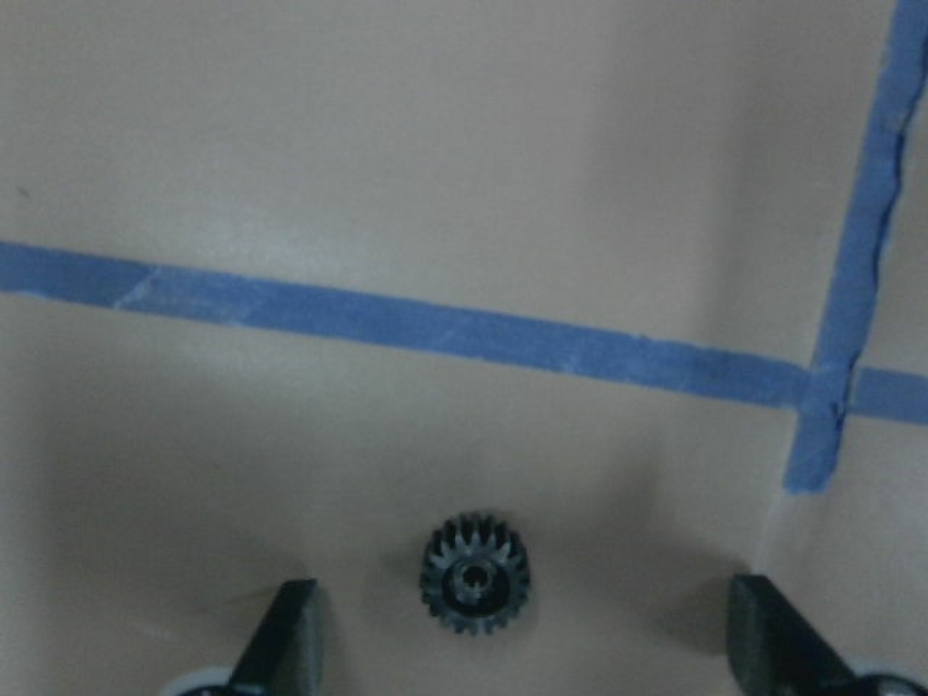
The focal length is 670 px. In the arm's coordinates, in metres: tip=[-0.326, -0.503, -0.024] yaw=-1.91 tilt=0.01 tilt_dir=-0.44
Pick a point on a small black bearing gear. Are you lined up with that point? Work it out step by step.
Small black bearing gear: pixel (477, 576)
Where the gripper would land: (520, 591)
Error right in the picture ≈ -0.010 m
Error up in the picture ≈ 0.012 m
Picture right, in the arm's axes = (cos(yaw), sin(yaw)) = (cos(-1.91), sin(-1.91)) = (-0.333, -0.943)
Picture up, in the arm's axes = (-sin(yaw), cos(yaw)) = (0.943, -0.333)
Move = error right × picture right + error up × picture up = -0.010 × (-0.333, -0.943) + 0.012 × (0.943, -0.333) = (0.015, 0.005) m
New position = tip + move = (-0.326, -0.503) + (0.015, 0.005) = (-0.311, -0.498) m
Length of the move = √(0.015² + 0.005²) = 0.016 m
Lined up (within 0.02 m)? 0.016 < 0.02, so yes
